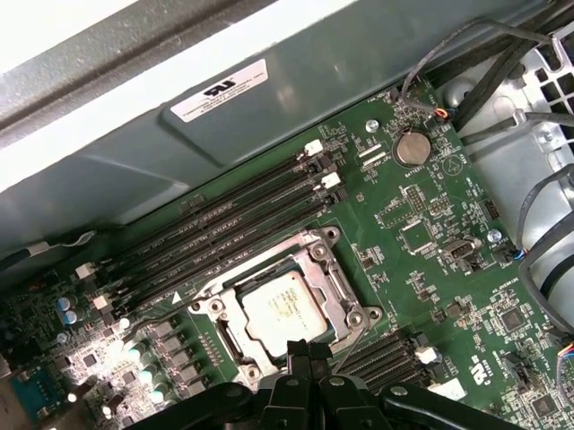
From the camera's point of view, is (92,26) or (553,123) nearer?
(92,26)

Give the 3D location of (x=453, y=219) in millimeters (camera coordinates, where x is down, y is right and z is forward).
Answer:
(0, 102, 217)

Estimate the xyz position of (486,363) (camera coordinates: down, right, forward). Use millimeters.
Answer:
(89, 124, 219)

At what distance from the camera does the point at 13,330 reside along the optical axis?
0.214 meters

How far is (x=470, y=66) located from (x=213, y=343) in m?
0.242

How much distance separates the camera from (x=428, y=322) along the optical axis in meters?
0.218

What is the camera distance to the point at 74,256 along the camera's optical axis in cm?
21.7

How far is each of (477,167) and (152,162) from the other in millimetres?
200

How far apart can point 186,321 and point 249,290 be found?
0.146 feet

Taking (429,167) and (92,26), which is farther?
(429,167)

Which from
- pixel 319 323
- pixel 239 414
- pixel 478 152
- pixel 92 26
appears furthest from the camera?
pixel 478 152

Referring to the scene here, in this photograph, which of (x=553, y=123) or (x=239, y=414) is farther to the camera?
(x=553, y=123)

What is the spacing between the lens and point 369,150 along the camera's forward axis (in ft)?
0.705

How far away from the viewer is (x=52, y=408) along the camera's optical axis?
0.690ft

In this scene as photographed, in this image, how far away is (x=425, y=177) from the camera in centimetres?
21.6

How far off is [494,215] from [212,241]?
17.1 centimetres

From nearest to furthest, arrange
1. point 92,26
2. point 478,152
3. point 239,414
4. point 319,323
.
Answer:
point 92,26, point 239,414, point 319,323, point 478,152

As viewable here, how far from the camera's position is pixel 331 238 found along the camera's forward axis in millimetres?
215

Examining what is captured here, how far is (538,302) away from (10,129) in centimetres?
25.9

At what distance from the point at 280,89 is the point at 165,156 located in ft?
0.166

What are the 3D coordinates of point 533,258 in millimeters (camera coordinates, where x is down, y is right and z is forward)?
(21, 134, 190)

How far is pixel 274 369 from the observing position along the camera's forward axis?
8.32 inches

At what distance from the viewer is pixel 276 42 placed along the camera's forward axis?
0.067 metres
